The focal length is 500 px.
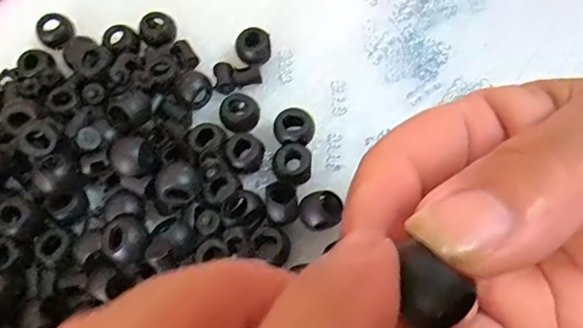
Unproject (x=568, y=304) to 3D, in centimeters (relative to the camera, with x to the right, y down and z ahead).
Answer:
(7.7, 3.9, 13.9)

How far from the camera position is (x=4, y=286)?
0.194 metres

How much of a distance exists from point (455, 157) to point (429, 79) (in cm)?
11.1

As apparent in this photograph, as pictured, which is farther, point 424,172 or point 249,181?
point 249,181

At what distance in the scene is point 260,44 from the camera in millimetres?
234

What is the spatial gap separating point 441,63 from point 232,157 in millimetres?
104

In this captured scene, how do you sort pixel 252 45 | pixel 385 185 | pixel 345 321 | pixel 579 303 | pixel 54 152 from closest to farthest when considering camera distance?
1. pixel 345 321
2. pixel 385 185
3. pixel 579 303
4. pixel 54 152
5. pixel 252 45

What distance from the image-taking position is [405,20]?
24.0 cm

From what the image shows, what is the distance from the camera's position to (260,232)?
0.652ft

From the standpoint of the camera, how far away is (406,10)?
24.2 centimetres

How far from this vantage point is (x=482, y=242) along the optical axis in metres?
0.091

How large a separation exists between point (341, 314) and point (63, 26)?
235 mm

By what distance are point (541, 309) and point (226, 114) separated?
0.142 metres

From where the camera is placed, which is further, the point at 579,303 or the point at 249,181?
the point at 249,181

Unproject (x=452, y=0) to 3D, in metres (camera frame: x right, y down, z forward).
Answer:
(0.077, -0.078, 0.241)

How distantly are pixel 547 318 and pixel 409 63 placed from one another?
12.8 cm

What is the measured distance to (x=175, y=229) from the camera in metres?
0.200

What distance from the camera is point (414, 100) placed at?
22.6 centimetres

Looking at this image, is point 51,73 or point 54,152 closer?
point 54,152

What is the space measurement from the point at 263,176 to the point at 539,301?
0.115m

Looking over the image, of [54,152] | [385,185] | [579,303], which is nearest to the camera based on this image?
[385,185]

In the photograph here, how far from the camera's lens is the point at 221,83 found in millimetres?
233

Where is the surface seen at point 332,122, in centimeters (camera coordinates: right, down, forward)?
(1.8, -1.8, 22.5)
